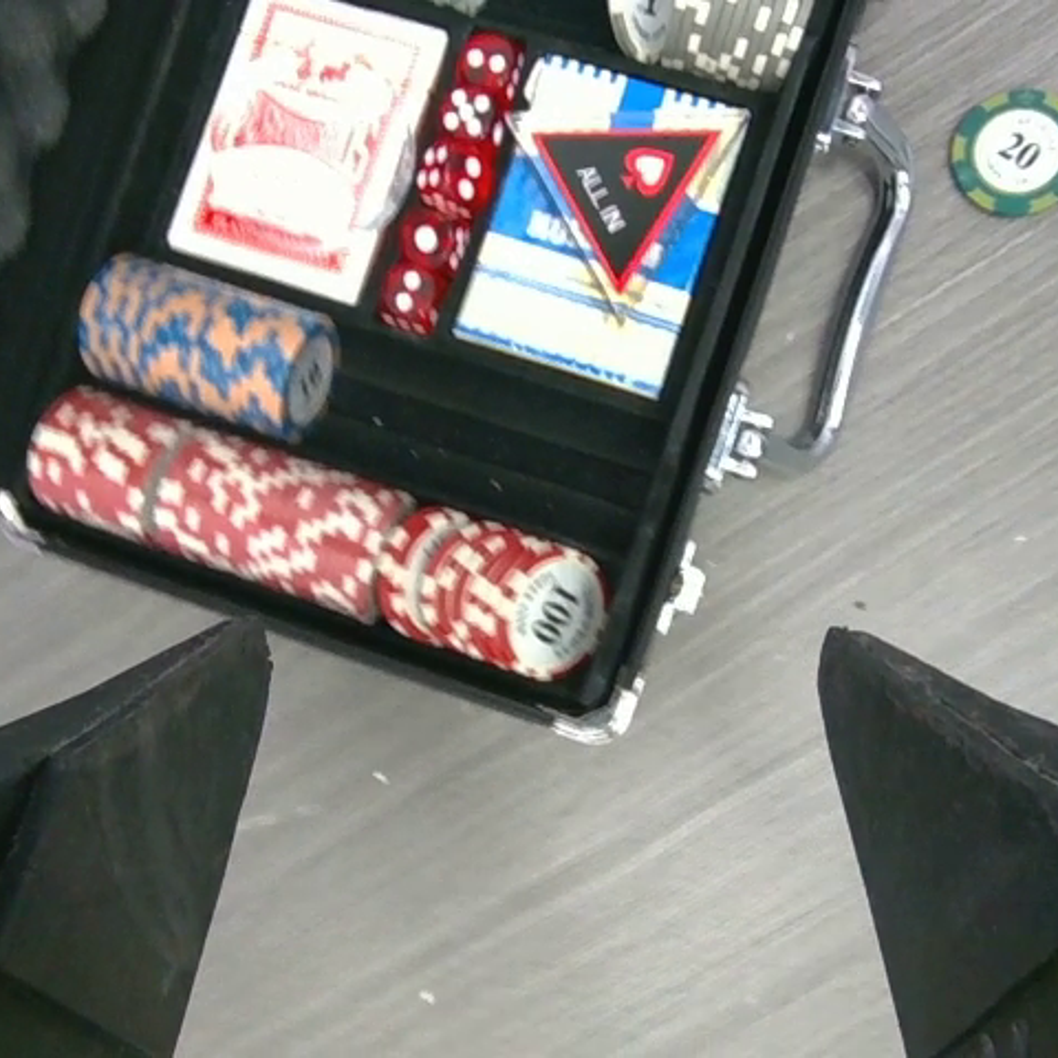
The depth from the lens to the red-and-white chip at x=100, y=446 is two hundred seventy-eight millimetres.
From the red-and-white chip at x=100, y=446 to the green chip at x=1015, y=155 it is two hundred ninety-four millimetres.
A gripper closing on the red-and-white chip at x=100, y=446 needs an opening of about thirty-eight millimetres.
